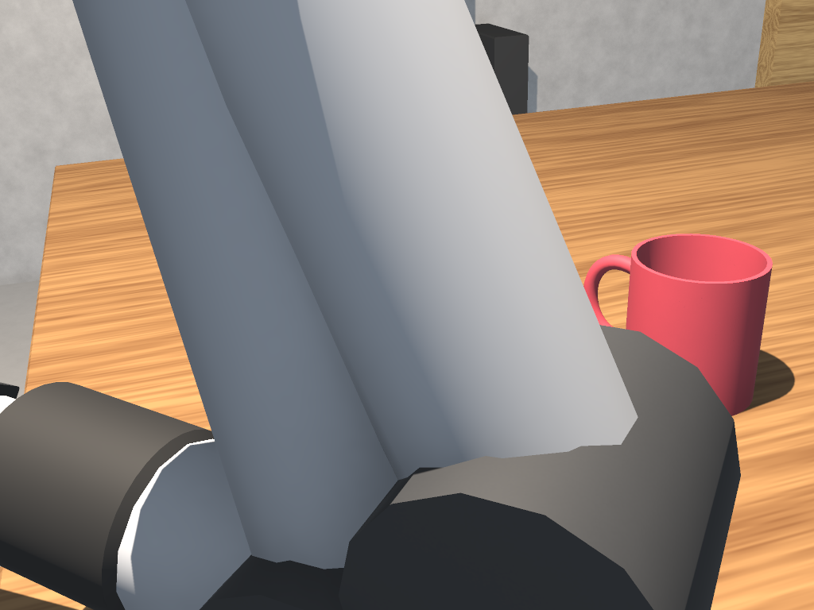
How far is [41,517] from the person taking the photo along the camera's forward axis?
260mm

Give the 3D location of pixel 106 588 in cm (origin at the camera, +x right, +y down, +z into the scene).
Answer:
(-8.6, 8.1, 25.5)

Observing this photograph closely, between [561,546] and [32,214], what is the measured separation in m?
2.59

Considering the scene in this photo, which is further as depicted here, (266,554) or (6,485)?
(6,485)

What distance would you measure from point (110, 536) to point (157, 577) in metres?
0.02

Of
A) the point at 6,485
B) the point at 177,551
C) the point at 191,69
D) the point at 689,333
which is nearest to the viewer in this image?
the point at 191,69

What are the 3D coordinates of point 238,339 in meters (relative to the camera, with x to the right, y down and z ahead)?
(-0.037, 0.008, 0.197)

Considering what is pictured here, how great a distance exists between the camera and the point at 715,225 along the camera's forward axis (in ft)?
2.81

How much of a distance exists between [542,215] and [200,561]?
13.5 cm

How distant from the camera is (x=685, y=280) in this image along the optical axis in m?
0.51

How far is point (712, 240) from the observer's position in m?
0.58

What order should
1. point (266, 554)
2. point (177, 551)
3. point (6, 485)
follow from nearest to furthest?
1. point (266, 554)
2. point (177, 551)
3. point (6, 485)

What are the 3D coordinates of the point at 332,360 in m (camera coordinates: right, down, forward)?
(-0.017, 0.012, 0.199)

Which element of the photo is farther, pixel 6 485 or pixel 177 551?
pixel 6 485

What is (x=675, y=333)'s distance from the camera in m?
0.53

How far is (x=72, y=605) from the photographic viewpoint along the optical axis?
0.42m

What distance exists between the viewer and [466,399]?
18.0 cm

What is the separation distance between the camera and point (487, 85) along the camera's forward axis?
0.18m

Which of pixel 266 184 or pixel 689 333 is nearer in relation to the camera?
pixel 266 184

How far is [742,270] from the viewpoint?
1.866 feet

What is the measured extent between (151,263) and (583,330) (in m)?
0.69

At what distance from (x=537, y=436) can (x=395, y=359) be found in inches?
1.31

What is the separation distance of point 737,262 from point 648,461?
1.367 ft
